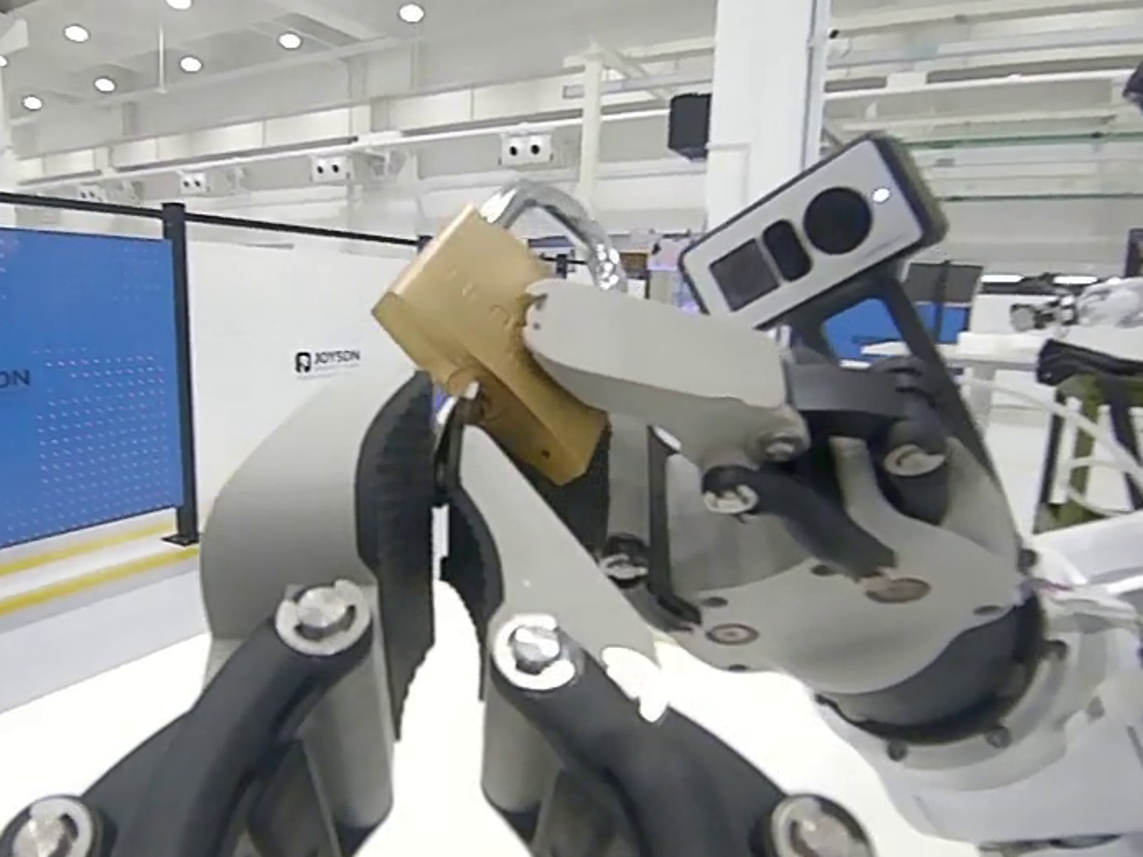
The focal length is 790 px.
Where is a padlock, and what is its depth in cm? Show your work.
Location: (491, 343)
Edges: (419, 258), (606, 429)
Size in pixels = √((606 − 419)² + (429 − 258)²) = 253 px
Actual size ≈ 4.5 cm
Depth = focal length × actual size ÷ size in pixels = 790 × 4.5 ÷ 253 = 14.1 cm
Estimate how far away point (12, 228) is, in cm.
215.6
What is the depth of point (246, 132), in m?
7.026
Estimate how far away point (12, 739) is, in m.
0.514
